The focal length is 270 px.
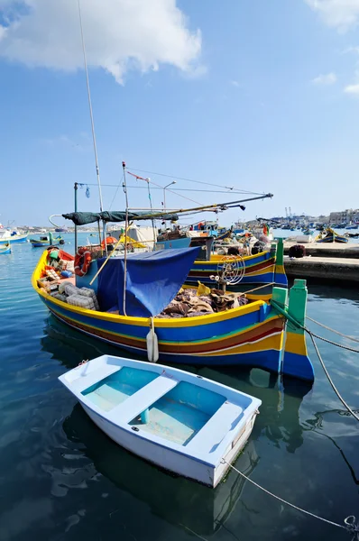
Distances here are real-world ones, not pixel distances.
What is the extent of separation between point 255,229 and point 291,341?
49050mm

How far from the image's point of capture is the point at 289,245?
989 inches

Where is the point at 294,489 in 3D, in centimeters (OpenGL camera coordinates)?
(151, -287, -351)

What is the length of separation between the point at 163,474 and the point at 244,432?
1266 millimetres

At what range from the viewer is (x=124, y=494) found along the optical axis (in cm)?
348

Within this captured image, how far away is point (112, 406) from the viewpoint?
4840mm

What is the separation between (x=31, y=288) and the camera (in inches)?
669

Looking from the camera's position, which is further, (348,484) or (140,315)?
(140,315)

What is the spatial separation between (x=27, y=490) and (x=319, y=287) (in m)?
15.5

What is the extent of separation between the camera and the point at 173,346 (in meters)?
6.38

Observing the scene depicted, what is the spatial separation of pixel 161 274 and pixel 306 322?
5.75 meters

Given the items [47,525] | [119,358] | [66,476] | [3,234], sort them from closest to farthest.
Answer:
[47,525], [66,476], [119,358], [3,234]

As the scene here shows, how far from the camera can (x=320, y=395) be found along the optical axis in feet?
17.9

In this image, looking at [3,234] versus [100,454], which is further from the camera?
[3,234]

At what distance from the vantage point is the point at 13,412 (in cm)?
513

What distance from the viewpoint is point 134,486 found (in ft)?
11.7

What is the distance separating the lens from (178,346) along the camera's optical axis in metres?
6.34

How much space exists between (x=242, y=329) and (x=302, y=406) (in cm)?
179

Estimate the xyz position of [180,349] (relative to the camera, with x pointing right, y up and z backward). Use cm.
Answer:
(3, -188, -637)

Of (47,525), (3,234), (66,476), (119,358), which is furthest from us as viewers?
(3,234)

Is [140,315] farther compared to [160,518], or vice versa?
[140,315]

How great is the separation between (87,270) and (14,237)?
71.9m

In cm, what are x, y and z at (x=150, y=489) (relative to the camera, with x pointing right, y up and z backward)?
(-39, -288, -352)
